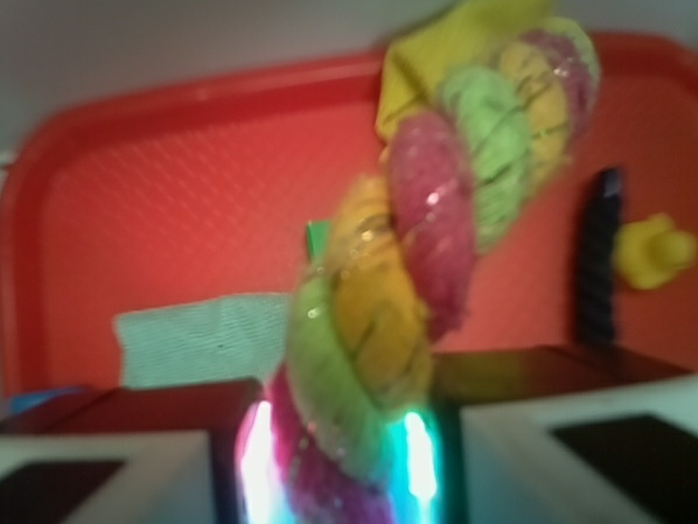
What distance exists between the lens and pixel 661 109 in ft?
0.64

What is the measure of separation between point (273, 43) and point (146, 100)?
0.07m

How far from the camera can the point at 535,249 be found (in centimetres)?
18.2

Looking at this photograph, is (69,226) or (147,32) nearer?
(147,32)

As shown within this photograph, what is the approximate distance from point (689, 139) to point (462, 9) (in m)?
0.15

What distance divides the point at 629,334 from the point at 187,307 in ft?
0.68

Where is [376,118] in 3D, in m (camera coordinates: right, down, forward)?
(0.014, -0.070, 0.190)

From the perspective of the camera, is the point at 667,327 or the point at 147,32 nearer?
the point at 147,32

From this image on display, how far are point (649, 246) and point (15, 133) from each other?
1.043 ft

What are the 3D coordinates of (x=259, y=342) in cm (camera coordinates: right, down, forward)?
(-3.9, 3.5, 16.7)

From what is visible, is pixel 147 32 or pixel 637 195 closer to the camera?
pixel 147 32

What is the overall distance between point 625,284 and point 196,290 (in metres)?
0.20

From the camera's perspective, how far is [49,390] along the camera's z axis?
163mm

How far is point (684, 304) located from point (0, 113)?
353 mm

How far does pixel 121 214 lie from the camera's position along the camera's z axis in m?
0.18

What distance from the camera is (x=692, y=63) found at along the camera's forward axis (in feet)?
0.63

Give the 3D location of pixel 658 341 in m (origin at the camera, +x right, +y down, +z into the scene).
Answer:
(0.150, 0.038, 0.177)

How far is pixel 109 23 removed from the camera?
0.14 m

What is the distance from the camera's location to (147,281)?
0.18 m

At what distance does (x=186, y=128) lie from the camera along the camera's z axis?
0.19 m

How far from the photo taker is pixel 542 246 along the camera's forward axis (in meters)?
0.18
